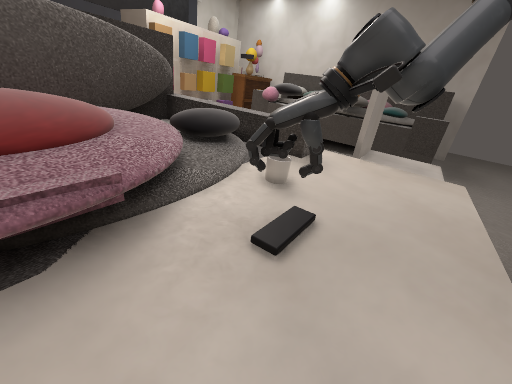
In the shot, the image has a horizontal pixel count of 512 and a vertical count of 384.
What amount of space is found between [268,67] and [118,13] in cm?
269.6

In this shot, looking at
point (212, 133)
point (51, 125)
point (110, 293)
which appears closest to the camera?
point (110, 293)

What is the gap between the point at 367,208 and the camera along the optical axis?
0.67 metres

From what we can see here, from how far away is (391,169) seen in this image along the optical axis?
1.08 meters

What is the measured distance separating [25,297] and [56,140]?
0.799 feet

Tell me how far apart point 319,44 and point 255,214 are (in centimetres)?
468.5

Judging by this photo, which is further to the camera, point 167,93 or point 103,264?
point 167,93

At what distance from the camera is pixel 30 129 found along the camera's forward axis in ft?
1.25

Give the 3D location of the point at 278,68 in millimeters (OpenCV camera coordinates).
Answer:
(444, -2436, 4790)

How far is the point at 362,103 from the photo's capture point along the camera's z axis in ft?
10.00

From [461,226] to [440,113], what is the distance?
11.742ft

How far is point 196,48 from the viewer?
3324 millimetres

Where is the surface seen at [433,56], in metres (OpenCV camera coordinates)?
(0.221, -0.169, 0.302)

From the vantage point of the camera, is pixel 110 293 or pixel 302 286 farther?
pixel 302 286

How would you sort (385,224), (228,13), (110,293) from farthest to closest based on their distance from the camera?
(228,13) → (385,224) → (110,293)

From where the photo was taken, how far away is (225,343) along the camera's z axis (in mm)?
283

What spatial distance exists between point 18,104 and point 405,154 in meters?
3.35

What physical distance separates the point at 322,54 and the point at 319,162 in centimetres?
469.3

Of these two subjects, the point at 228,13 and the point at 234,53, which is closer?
the point at 234,53

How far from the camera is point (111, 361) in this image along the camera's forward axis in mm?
251

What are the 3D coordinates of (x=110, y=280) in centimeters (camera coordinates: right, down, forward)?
(-20.5, 12.5, 34.3)

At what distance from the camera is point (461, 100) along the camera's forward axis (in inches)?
136.51

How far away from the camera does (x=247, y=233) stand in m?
0.49
